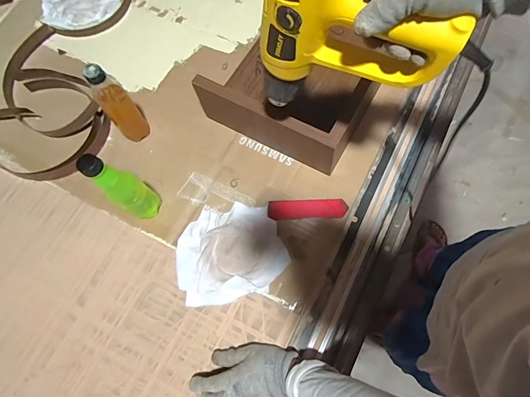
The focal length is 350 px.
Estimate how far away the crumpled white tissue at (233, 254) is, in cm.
63.7
